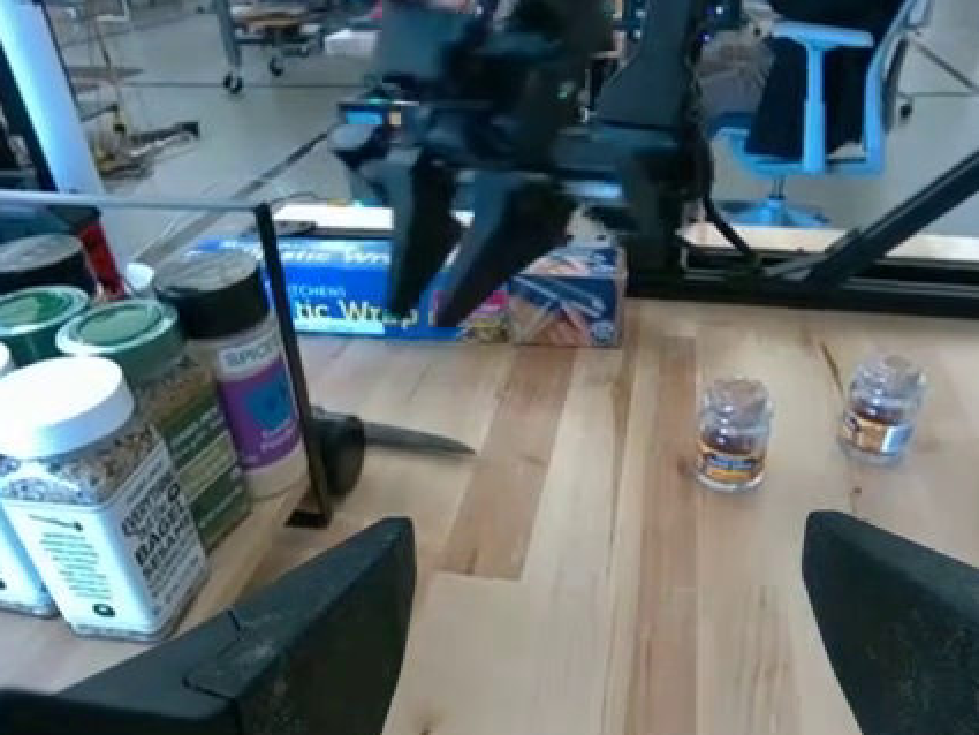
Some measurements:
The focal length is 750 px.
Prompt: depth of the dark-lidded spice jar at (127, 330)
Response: 28 cm

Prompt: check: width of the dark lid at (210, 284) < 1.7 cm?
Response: No

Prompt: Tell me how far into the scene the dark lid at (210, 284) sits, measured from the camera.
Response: 30 cm

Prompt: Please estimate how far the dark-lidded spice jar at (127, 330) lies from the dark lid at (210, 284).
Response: 4 cm

